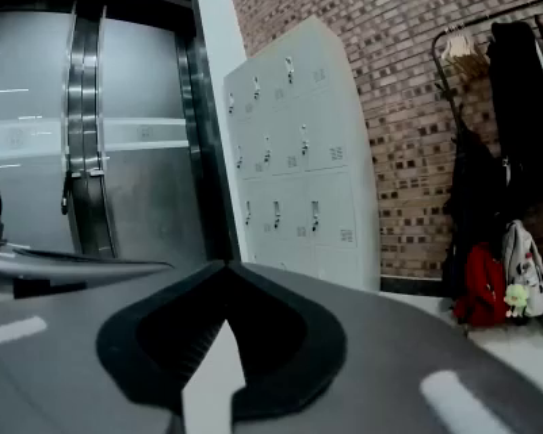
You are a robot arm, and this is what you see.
Based on this photo, what's the distance between pixel <374, 112> and pixel <419, 215>? In metres, please. Round it. Around 0.7 metres
How far off is pixel <340, 238> from pixel <283, 65>? In metres, please. Round it. Around 1.1 metres
distance camera pixel <340, 238>
In metres, please. Round it. Around 1.2 metres
Please tell me whether pixel <283, 65> or pixel <419, 215> is farther from the camera. Pixel <419, 215>
How much distance separates the camera from pixel <374, 112>? In metres, please. Round it. Around 1.2 metres
